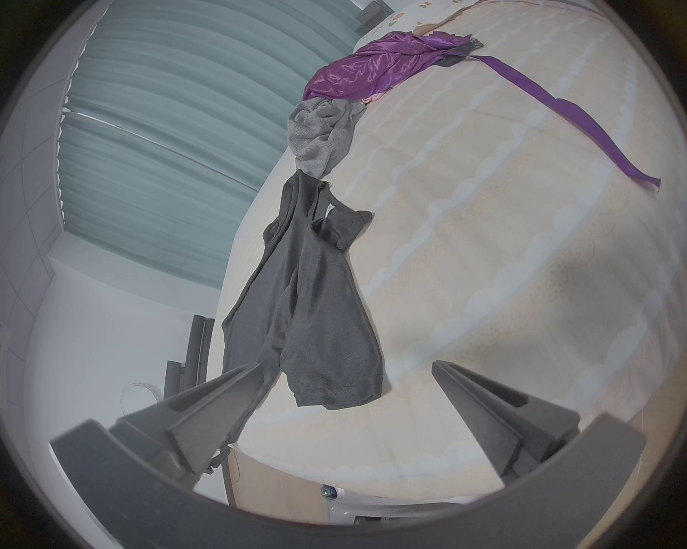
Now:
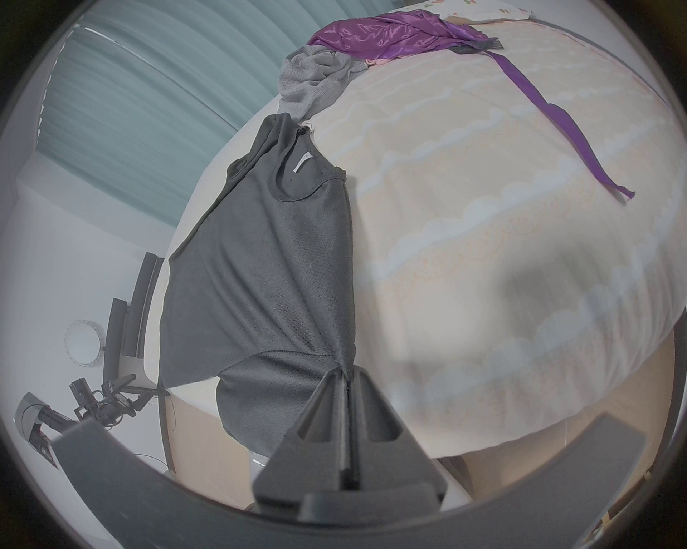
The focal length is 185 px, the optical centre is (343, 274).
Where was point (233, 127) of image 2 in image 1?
[252, 189]
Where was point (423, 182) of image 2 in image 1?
[477, 229]
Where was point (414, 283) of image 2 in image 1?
[496, 338]
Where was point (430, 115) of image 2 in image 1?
[456, 148]
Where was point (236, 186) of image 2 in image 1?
[275, 249]
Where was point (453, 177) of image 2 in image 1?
[505, 217]
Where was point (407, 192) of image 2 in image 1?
[464, 242]
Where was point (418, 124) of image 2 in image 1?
[447, 161]
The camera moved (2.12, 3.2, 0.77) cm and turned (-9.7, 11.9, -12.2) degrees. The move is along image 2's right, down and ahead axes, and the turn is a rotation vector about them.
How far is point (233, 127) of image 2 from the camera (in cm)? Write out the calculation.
Same point in image 1: (252, 189)
Lens distortion: too large to triangulate
Depth by eye ≈ 114.6 cm
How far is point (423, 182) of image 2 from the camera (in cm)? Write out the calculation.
Same point in image 1: (477, 229)
Lens distortion: too large to triangulate
Depth by eye ≈ 12.0 cm
